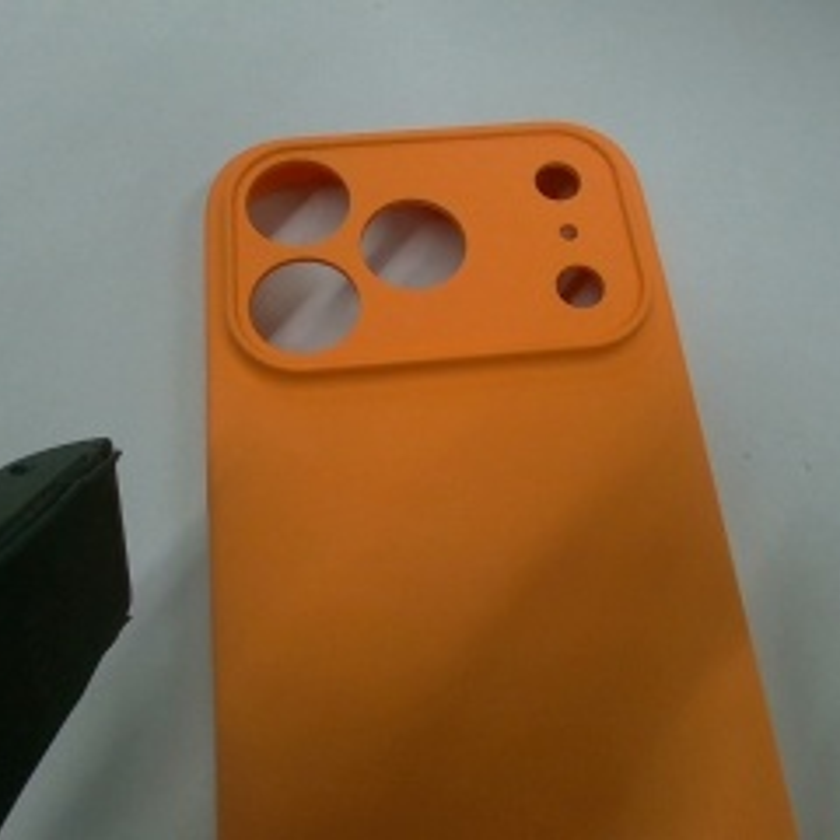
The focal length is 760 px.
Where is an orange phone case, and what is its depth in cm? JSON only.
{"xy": [491, 684], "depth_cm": 10.3}
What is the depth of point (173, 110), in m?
0.15
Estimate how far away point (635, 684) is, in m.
0.10
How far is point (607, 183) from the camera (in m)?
0.13
